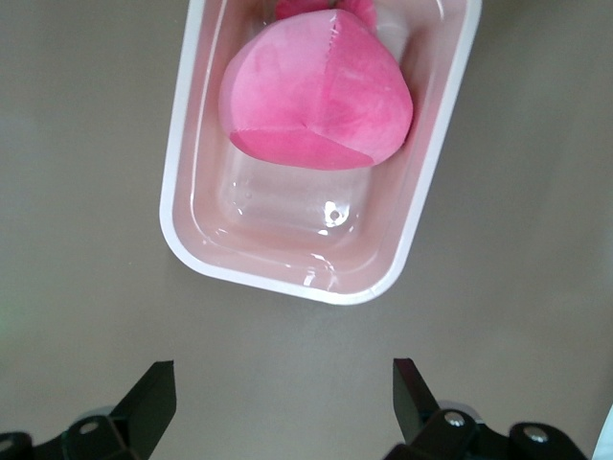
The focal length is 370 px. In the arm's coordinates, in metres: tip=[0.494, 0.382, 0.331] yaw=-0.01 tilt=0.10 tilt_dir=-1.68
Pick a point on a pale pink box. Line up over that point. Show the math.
Pale pink box: at (318, 235)
Going straight down, the gripper lands at: (300, 225)
Gap right in the picture ≈ 0.022 m
Gap up in the picture ≈ -0.013 m
Picture right, in the arm's axes = (cos(yaw), sin(yaw)) = (cos(-0.01), sin(-0.01)) = (1.000, -0.010)
Picture up, in the arm's axes = (-sin(yaw), cos(yaw)) = (0.010, 1.000)
Move = gap right × picture right + gap up × picture up = 0.022 × (1.000, -0.010) + (-0.013) × (0.010, 1.000) = (0.022, -0.013) m
Target = tip + move = (0.494, 0.382) + (0.022, -0.013) = (0.516, 0.369) m
Distance to move = √(0.022² + (-0.013)²) = 0.026 m
Lined up before moving (within 0.02 m)? 0.026 ≥ 0.02, so no
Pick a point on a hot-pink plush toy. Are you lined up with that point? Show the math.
Hot-pink plush toy: at (313, 96)
Going straight down, the gripper lands at: (300, 225)
Gap right in the picture ≈ 0.017 m
Gap up in the picture ≈ 0.138 m
Picture right, in the arm's axes = (cos(yaw), sin(yaw)) = (cos(-0.01), sin(-0.01)) = (1.000, -0.010)
Picture up, in the arm's axes = (-sin(yaw), cos(yaw)) = (0.010, 1.000)
Move = gap right × picture right + gap up × picture up = 0.017 × (1.000, -0.010) + 0.138 × (0.010, 1.000) = (0.018, 0.138) m
Target = tip + move = (0.494, 0.382) + (0.018, 0.138) = (0.512, 0.520) m
Distance to move = √(0.018² + 0.138²) = 0.139 m
Lined up (within 0.02 m)? 0.139 ≥ 0.02, so no
